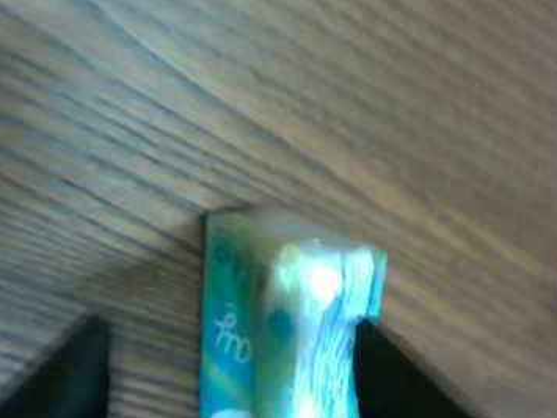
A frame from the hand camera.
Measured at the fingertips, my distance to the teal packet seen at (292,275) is 2 centimetres.
